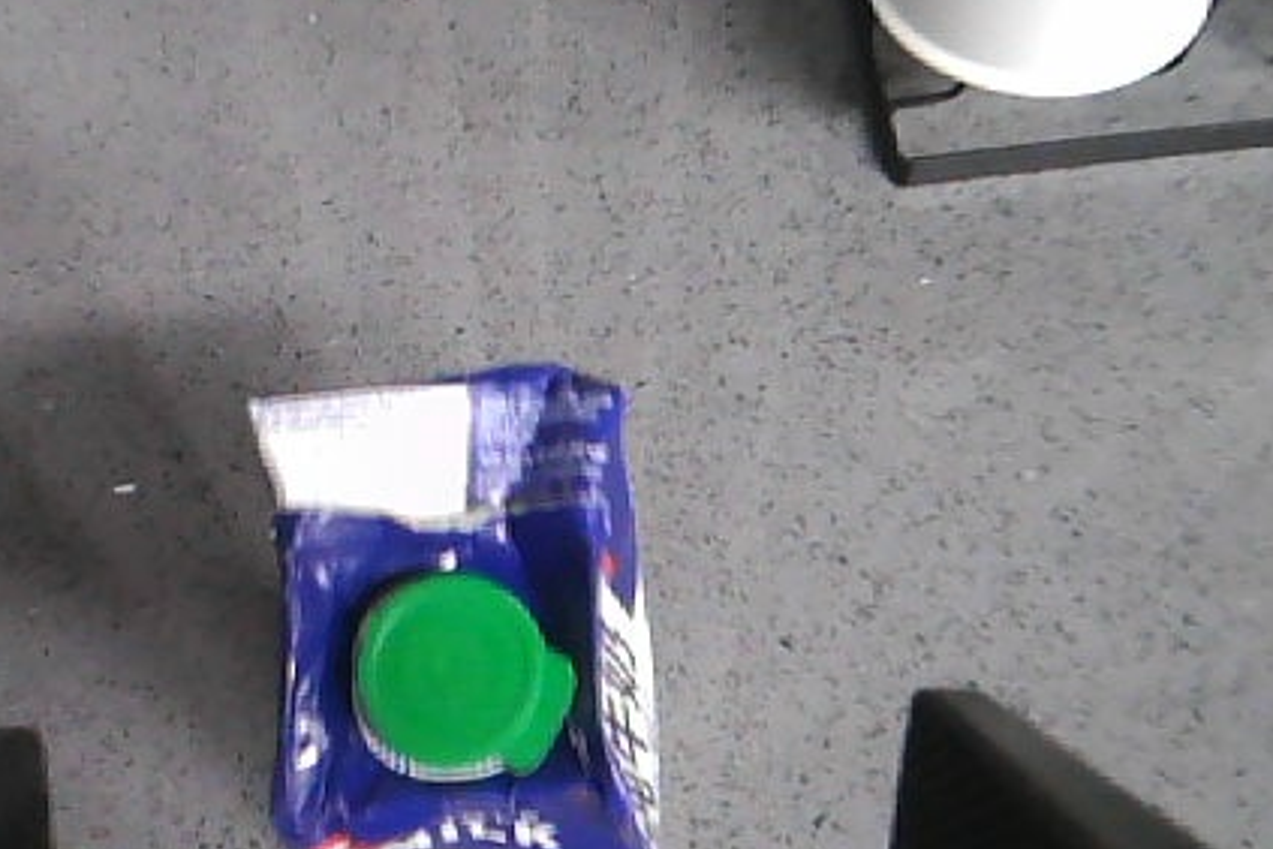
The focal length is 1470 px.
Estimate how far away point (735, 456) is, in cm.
45.8
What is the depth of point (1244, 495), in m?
0.44
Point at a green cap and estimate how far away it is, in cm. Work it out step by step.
Position in the image: (464, 696)
Edges: (356, 677), (573, 677)
Span in the image = 573 − 356 = 217 px
Physical span ≈ 3.5 cm
Depth = focal length × physical span / span in the image = 1470 × 3.5 / 217 = 23.7 cm
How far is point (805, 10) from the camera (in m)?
0.53
